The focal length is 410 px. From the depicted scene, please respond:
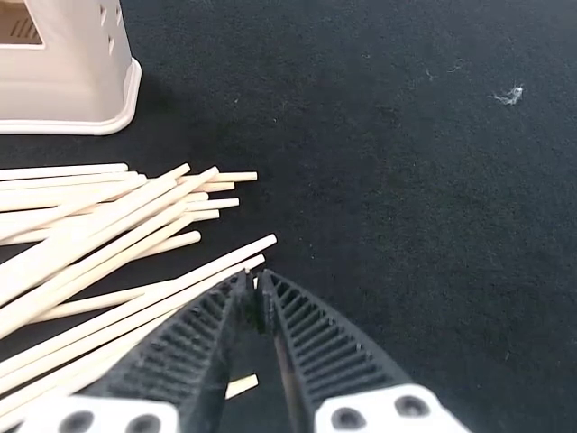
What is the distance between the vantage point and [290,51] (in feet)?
0.930

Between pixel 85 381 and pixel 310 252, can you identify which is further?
pixel 310 252

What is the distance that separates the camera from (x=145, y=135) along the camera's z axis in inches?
9.46

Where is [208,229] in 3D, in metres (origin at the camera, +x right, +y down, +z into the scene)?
(-0.039, 0.010, 0.213)

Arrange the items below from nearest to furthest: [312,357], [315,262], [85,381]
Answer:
[312,357], [85,381], [315,262]

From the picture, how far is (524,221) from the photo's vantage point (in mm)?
228

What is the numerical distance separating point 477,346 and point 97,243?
0.186 meters

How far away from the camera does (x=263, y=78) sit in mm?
270

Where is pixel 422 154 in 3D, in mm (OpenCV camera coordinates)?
(83, -34, 246)

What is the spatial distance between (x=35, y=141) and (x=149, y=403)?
20.8 centimetres

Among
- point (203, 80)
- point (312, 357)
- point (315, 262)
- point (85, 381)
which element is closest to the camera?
point (312, 357)

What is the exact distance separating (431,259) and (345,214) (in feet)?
0.163

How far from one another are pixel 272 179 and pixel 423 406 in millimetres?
166

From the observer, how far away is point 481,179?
0.240 m

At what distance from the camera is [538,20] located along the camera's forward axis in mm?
319

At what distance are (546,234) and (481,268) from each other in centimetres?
4.6

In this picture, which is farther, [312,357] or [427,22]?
[427,22]

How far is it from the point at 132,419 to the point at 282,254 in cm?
13.9

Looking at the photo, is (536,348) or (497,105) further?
(497,105)

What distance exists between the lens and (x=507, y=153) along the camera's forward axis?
0.251 meters

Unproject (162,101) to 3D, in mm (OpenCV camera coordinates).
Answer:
(-75, -68, 254)

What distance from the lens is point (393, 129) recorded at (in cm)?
25.5

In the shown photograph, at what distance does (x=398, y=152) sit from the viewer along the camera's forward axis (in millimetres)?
246
